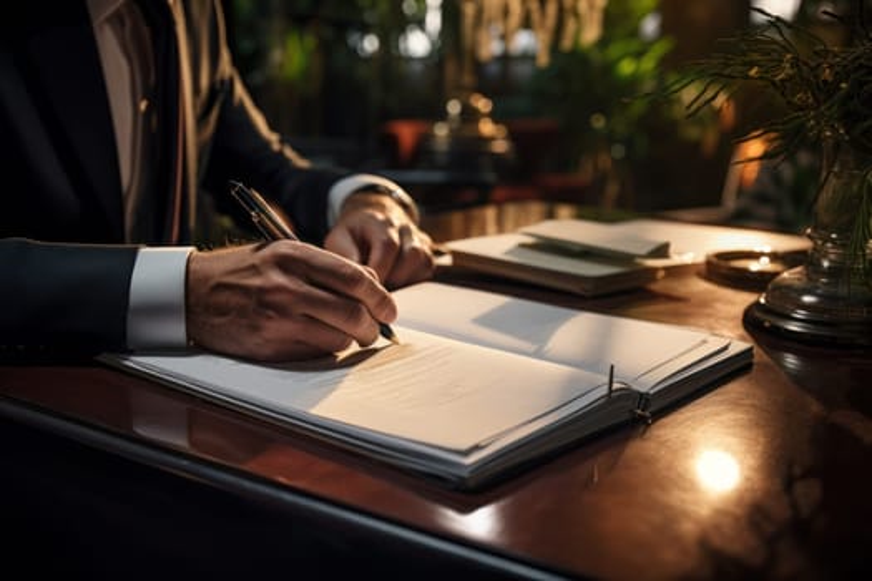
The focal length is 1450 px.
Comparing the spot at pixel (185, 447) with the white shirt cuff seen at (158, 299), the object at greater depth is the white shirt cuff seen at (158, 299).
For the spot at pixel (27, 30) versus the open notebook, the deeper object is the spot at pixel (27, 30).
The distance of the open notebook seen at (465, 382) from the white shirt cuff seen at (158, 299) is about 20.6 centimetres.
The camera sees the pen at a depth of 96.8 centimetres.
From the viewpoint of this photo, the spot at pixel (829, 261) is 99.7 centimetres away.
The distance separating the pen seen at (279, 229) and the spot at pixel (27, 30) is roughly 29.7 centimetres.
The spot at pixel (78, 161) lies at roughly 115.1 centimetres from the camera.
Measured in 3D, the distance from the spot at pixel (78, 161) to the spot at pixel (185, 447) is 45.1 centimetres.
